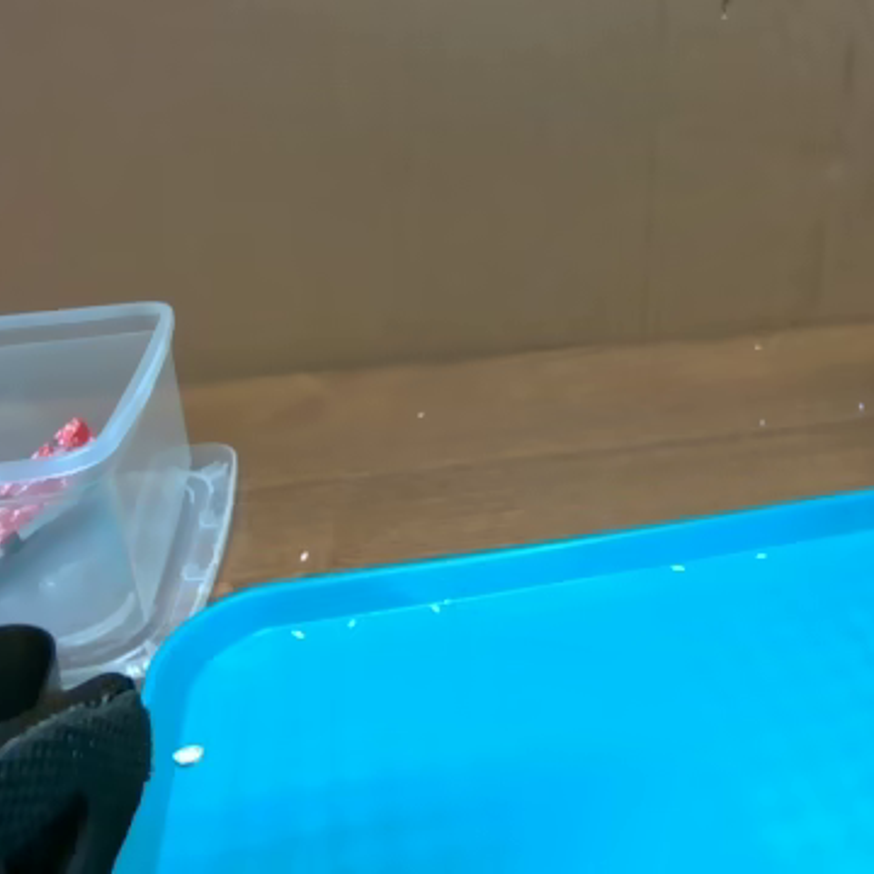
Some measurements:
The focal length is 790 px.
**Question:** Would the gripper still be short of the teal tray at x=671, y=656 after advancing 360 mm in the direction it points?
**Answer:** no

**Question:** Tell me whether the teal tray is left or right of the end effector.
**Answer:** right

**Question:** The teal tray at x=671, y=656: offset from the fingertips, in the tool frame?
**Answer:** 61 mm right; 157 mm down; 189 mm forward

